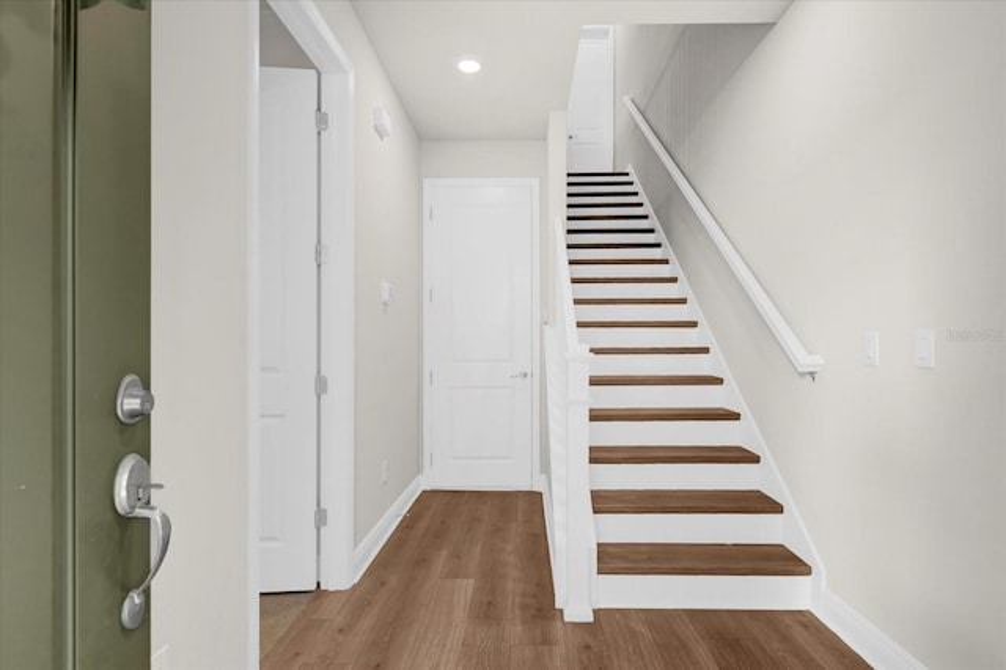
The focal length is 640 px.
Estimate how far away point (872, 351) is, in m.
2.232
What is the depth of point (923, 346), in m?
1.945
